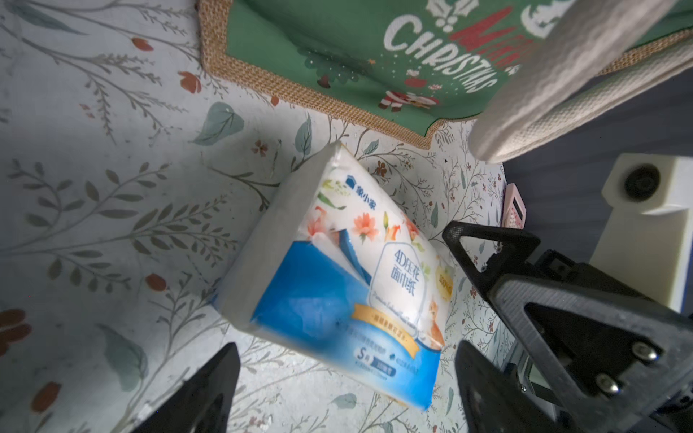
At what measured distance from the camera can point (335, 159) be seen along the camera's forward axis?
11.1 cm

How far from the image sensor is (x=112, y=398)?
10.6 centimetres

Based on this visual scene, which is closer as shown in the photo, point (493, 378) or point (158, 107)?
point (493, 378)

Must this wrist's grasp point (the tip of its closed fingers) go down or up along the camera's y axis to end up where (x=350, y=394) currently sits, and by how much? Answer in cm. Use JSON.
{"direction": "down", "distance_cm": 8.0}

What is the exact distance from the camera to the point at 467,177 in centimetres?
38.8

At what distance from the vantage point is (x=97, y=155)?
0.364 feet

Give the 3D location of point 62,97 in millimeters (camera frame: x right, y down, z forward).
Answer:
(-124, -48, 105)

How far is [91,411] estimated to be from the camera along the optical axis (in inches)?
4.00

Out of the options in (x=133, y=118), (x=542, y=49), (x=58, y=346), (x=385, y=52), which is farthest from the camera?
(x=385, y=52)

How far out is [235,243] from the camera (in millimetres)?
147

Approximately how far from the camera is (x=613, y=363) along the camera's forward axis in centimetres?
10.7

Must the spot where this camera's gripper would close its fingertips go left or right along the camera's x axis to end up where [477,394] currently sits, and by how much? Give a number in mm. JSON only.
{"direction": "right", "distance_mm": 43}

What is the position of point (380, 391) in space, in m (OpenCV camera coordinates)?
(0.015, 0.074, 0.109)

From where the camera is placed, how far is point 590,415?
10.8 cm

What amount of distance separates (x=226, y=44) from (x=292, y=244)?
0.131m

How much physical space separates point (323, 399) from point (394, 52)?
0.718 ft

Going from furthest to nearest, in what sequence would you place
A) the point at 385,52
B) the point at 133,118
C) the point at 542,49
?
1. the point at 385,52
2. the point at 133,118
3. the point at 542,49

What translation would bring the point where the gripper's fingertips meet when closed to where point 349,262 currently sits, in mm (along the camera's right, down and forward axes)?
(1, -31, 12)

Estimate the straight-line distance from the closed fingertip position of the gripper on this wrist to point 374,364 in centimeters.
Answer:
2.2

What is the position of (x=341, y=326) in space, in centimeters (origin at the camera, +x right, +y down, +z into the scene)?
(-0.2, 4.4, 10.3)

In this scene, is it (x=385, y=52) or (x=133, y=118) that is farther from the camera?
(x=385, y=52)

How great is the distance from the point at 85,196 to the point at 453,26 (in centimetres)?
18.2

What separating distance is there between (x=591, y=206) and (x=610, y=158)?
3.31 inches

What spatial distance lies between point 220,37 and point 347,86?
0.098 metres

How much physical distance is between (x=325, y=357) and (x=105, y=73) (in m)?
0.160

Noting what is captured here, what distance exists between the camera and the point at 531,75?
0.072m

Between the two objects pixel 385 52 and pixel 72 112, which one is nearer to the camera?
pixel 72 112
